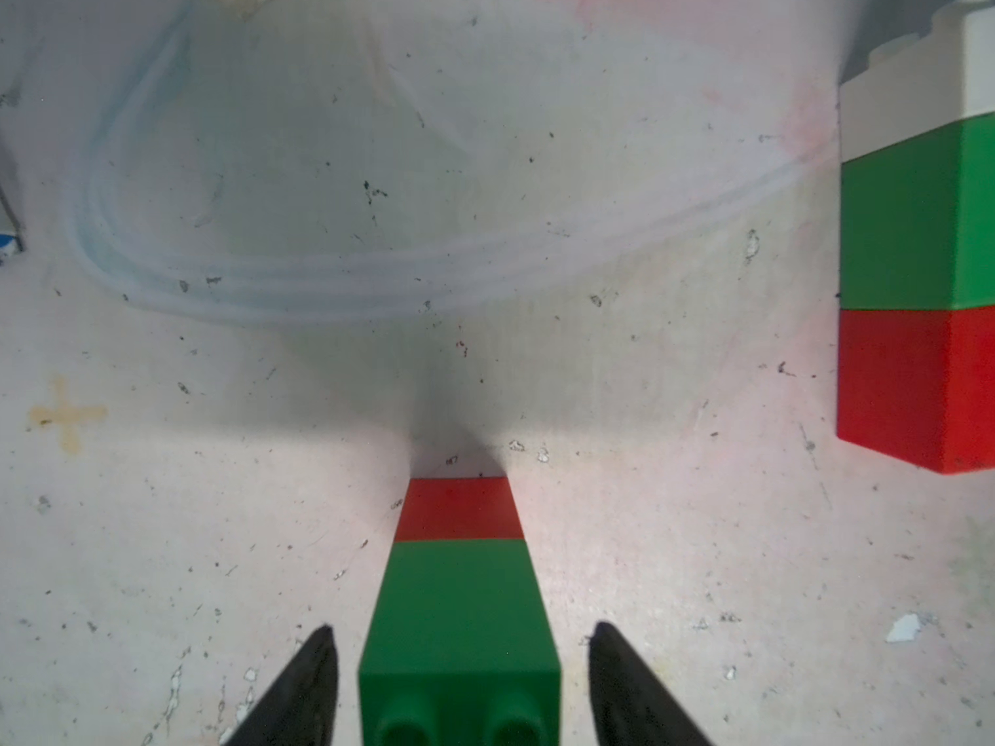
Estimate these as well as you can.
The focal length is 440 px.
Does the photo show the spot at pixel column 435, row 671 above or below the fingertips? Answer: below
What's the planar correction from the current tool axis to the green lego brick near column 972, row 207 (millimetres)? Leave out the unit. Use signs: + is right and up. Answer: [115, 76]
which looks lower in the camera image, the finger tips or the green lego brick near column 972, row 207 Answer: the finger tips
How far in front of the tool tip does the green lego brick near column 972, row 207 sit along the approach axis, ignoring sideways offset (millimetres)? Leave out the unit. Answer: 43
